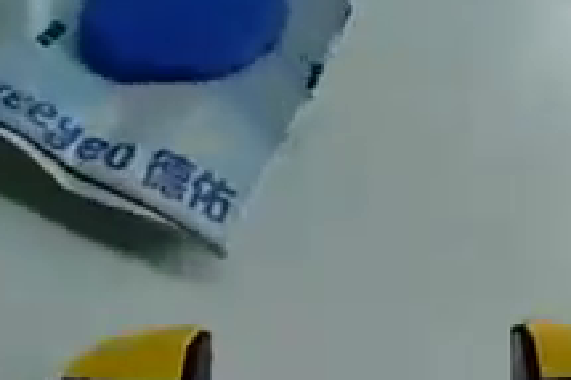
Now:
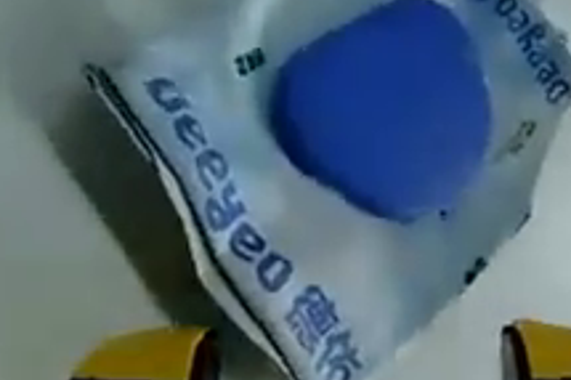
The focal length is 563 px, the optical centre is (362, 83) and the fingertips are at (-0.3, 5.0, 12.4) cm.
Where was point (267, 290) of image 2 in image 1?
[117, 169]
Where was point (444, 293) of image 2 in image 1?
[291, 105]
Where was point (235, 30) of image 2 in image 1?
[27, 19]
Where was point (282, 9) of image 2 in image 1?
out of view
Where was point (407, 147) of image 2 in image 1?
[211, 18]
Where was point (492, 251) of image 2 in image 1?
[326, 52]
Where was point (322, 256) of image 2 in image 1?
[164, 128]
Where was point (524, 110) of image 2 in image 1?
out of view
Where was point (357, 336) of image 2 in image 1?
[219, 171]
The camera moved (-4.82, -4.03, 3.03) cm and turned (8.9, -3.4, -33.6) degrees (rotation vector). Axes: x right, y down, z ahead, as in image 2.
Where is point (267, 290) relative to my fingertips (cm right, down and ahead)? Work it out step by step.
Same point in image 1: (117, 169)
Lens distortion: too large to triangulate
Depth ≈ 12.2 cm
Right of the camera ≈ -2.2 cm
Down from the camera ≈ 4.7 cm
From the fingertips = (right, down, depth) − fingertips = (-2.2, 4.7, 12.2) − (-0.3, 5.0, 12.4) = (-1.9, -0.3, -0.2) cm
Between the fingers? yes
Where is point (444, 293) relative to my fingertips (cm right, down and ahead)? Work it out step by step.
Same point in image 1: (291, 105)
Lens distortion: significant, but it mostly cancels in the depth
Corrected for the turn = (291, 105) rotated by (-8.9, 3.4, 33.6) degrees = (297, 154)
Shift in x = 297 − 444 = -147 px
Pixels from centre = 297 − 362 = -65 px
Depth = (focal length × move right − pixels from centre × move ahead) ÷ shift = (563 × (-4.82) − (-65) × 3.03) ÷ (-147) = (-2713.66 − (-196.95)) ÷ (-147) = -2516.71 ÷ (-147) = 17.1 cm
Right of the camera ≈ 2.7 cm
Down from the camera ≈ 6.8 cm
From the fingertips = (right, down, depth) − fingertips = (2.7, 6.8, 17.1) − (-0.3, 5.0, 12.4) = (3.0, 1.8, 4.7) cm
Between the fingers? no
